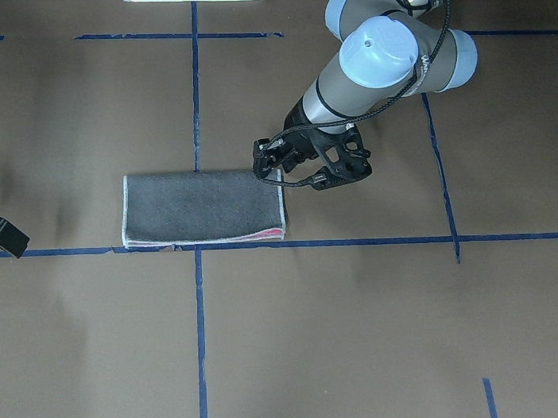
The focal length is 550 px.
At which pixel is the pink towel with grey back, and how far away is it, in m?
(160, 209), 0.846 m
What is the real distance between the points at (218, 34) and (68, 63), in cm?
27.2
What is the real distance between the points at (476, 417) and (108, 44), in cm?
82.5
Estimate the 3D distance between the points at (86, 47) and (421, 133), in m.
0.60
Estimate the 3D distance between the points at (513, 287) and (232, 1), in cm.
68.4
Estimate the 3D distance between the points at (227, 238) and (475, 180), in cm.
41.9
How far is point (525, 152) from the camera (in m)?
0.93
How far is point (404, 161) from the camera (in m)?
0.91
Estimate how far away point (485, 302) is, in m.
0.82
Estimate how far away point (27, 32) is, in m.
0.98
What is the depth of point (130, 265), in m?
0.82
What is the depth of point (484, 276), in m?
0.84
